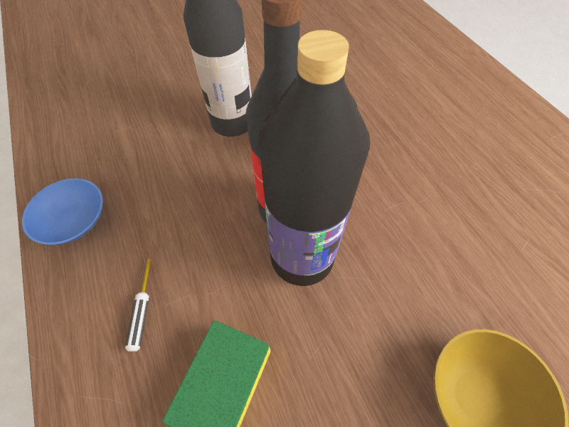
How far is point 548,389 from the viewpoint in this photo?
1.157ft

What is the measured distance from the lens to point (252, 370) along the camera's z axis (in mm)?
364

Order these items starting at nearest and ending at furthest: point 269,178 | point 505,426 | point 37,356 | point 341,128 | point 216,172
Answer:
1. point 341,128
2. point 269,178
3. point 505,426
4. point 37,356
5. point 216,172

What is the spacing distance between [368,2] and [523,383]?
2.604 feet

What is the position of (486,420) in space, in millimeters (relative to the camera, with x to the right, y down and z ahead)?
(218, 223, 367)

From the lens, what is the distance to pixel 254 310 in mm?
432

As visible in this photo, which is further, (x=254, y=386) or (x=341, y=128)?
(x=254, y=386)

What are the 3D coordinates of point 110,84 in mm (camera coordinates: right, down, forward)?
(-332, -246, 650)

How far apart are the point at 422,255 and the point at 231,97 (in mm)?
358

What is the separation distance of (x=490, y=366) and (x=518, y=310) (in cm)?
8.8

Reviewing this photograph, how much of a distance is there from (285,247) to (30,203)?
15.01 inches

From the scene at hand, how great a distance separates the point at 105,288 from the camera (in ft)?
1.469

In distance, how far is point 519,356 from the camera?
14.66 inches

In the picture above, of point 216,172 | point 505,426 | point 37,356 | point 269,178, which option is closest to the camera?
point 269,178

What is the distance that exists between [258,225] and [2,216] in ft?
4.200

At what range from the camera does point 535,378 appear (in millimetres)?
363

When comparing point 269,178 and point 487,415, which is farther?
point 487,415

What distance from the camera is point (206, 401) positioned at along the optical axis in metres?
0.349

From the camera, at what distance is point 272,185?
0.278 meters

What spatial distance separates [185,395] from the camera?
0.352 m

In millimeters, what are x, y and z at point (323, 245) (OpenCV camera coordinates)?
(39, 33, 347)

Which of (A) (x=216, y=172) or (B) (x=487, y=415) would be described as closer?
(B) (x=487, y=415)

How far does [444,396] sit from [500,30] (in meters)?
2.136
